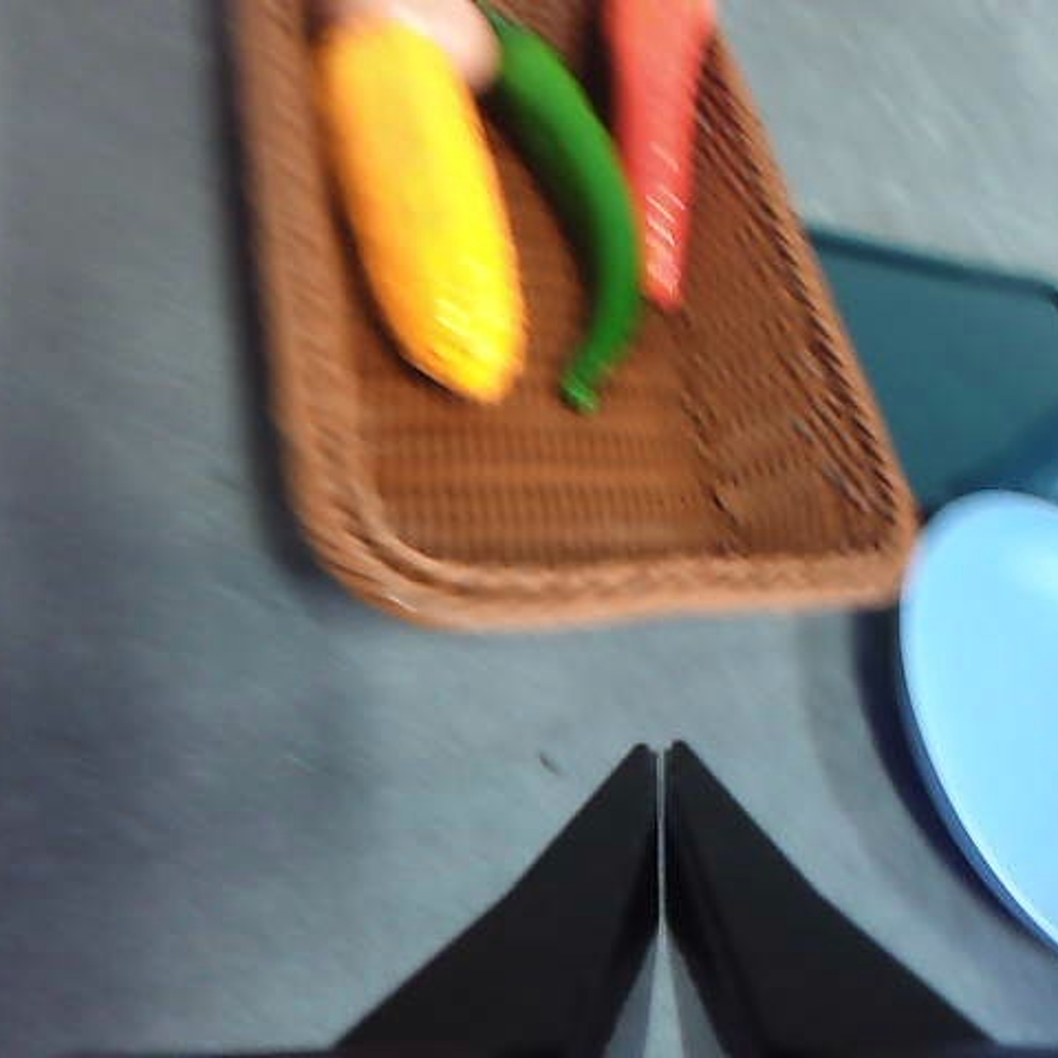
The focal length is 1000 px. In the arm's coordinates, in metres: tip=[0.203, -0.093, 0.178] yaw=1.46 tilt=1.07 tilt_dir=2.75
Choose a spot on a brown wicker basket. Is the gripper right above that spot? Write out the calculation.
Brown wicker basket: at (602, 499)
Where the gripper would land: (357, 1020)
Offset right in the picture ~ 0.049 m
Offset up in the picture ~ 0.162 m
Picture right, in the arm's axes = (cos(yaw), sin(yaw)) = (cos(1.46), sin(1.46)) = (0.111, 0.994)
Picture up, in the arm's axes = (-sin(yaw), cos(yaw)) = (-0.994, 0.111)
Move = offset right * picture right + offset up * picture up = 0.049 * (0.111, 0.994) + 0.162 * (-0.994, 0.111) = (-0.156, 0.067) m
Target = tip + move = (0.203, -0.093) + (-0.156, 0.067) = (0.047, -0.026) m
Length of the move = sqrt((-0.156)**2 + 0.067**2) = 0.170 m
Lined up (within 0.02 m)? 0.170 >= 0.02, so no
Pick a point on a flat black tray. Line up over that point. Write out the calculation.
Flat black tray: at (977, 373)
Where the gripper would land: (357, 1020)
Offset right in the picture ~ 0.254 m
Offset up in the picture ~ 0.321 m
Picture right, in the arm's axes = (cos(yaw), sin(yaw)) = (cos(1.46), sin(1.46)) = (0.111, 0.994)
Picture up, in the arm's axes = (-sin(yaw), cos(yaw)) = (-0.994, 0.111)
Move = offset right * picture right + offset up * picture up = 0.254 * (0.111, 0.994) + 0.321 * (-0.994, 0.111) = (-0.291, 0.288) m
Target = tip + move = (0.203, -0.093) + (-0.291, 0.288) = (-0.088, 0.195) m
Length of the move = sqrt((-0.291)**2 + 0.288**2) = 0.409 m
Already lined up (within 0.02 m)? 0.409 >= 0.02, so no
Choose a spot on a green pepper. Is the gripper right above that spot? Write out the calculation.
Green pepper: at (578, 210)
Where the gripper would land: (357, 1020)
Offset right in the picture ~ 0.023 m
Offset up in the picture ~ 0.273 m
Picture right, in the arm's axes = (cos(yaw), sin(yaw)) = (cos(1.46), sin(1.46)) = (0.111, 0.994)
Picture up, in the arm's axes = (-sin(yaw), cos(yaw)) = (-0.994, 0.111)
Move = offset right * picture right + offset up * picture up = 0.023 * (0.111, 0.994) + 0.273 * (-0.994, 0.111) = (-0.269, 0.053) m
Target = tip + move = (0.203, -0.093) + (-0.269, 0.053) = (-0.066, -0.040) m
Length of the move = sqrt((-0.269)**2 + 0.053**2) = 0.274 m
Lined up (within 0.02 m)? 0.274 >= 0.02, so no
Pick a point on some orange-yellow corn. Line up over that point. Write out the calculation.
Orange-yellow corn: at (419, 201)
Where the gripper would land: (357, 1020)
Offset right in the picture ~ -0.035 m, ignoring height (the point only appears right of the landing spot because of the viewpoint)
Offset up in the picture ~ 0.210 m
Picture right, in the arm's axes = (cos(yaw), sin(yaw)) = (cos(1.46), sin(1.46)) = (0.111, 0.994)
Picture up, in the arm's axes = (-sin(yaw), cos(yaw)) = (-0.994, 0.111)
Move = offset right * picture right + offset up * picture up = -0.035 * (0.111, 0.994) + 0.210 * (-0.994, 0.111) = (-0.213, -0.011) m
Target = tip + move = (0.203, -0.093) + (-0.213, -0.011) = (-0.010, -0.104) m
Length of the move = sqrt((-0.213)**2 + (-0.011)**2) = 0.213 m
Already lined up (within 0.02 m)? 0.213 >= 0.02, so no
